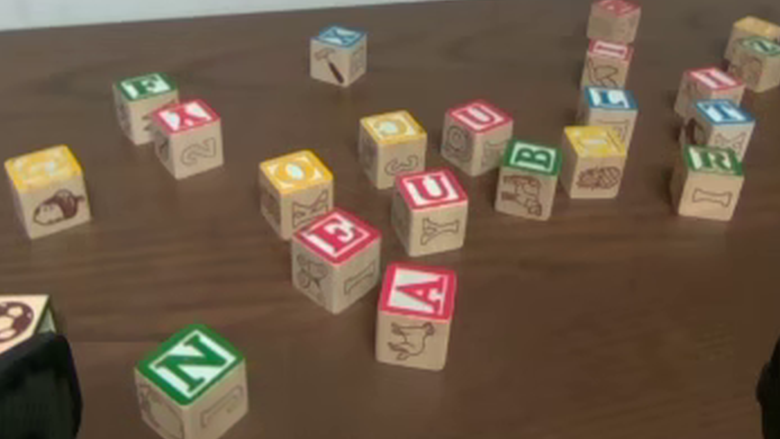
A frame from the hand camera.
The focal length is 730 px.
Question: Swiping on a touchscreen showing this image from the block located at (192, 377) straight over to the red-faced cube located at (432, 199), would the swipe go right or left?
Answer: Right

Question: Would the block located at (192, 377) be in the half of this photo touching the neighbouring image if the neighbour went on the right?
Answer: No

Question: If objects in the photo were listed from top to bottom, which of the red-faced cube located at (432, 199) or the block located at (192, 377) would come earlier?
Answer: The red-faced cube

